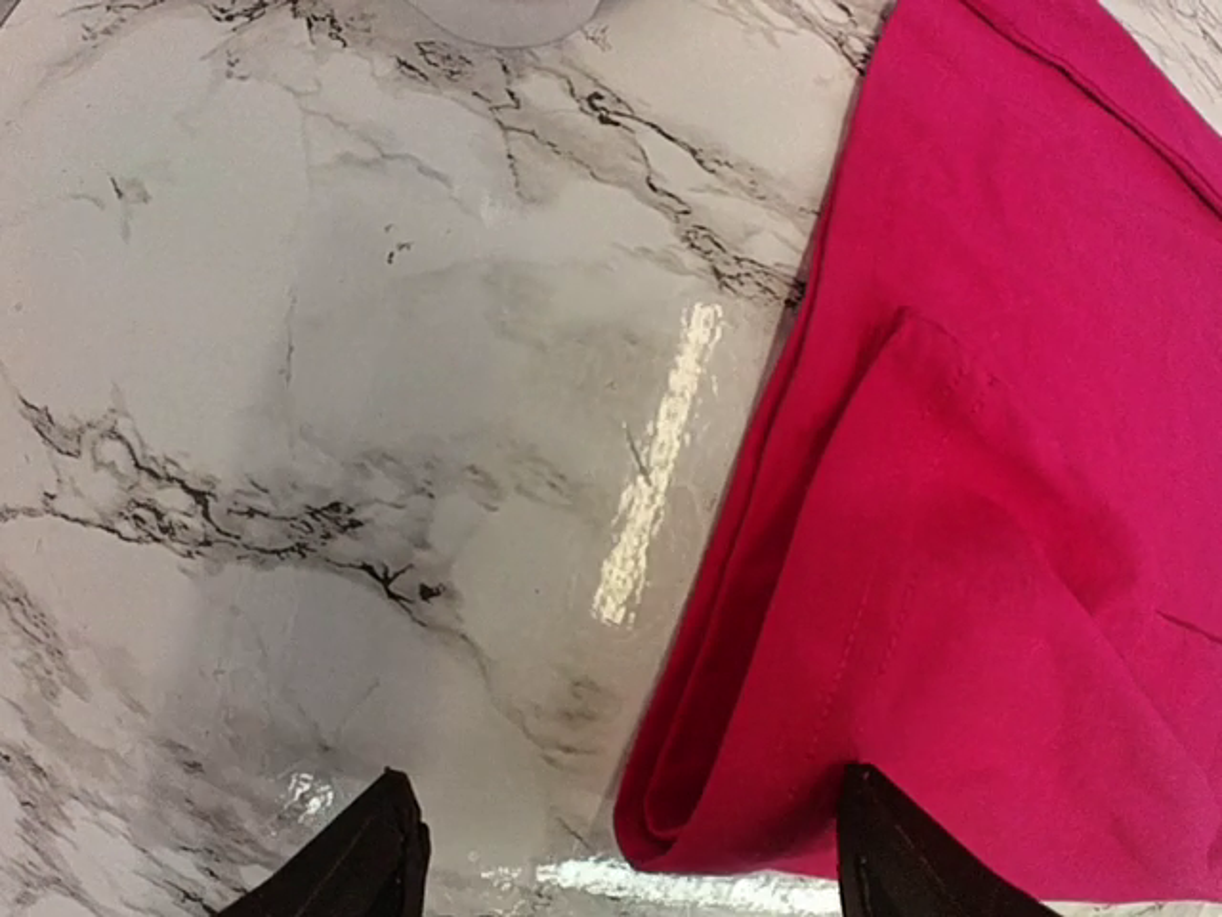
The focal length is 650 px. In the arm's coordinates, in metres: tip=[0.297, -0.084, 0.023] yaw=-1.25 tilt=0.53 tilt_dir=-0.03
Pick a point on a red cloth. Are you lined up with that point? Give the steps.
Red cloth: pixel (957, 593)
Going straight down, the gripper lands at: (609, 763)
Gap right in the image ≈ 0.070 m
Gap up in the image ≈ 0.029 m
Image right, in the arm's axes = (cos(yaw), sin(yaw)) = (cos(-1.25), sin(-1.25)) = (0.315, -0.949)
Image up, in the arm's axes = (-sin(yaw), cos(yaw)) = (0.949, 0.315)
Move = gap right · image right + gap up · image up = 0.070 · (0.315, -0.949) + 0.029 · (0.949, 0.315) = (0.050, -0.057) m
New position = tip + move = (0.297, -0.084) + (0.050, -0.057) = (0.347, -0.141) m
Distance to move = √(0.050² + (-0.057)²) = 0.076 m
Lined up (within 0.02 m)? 0.076 ≥ 0.02, so no
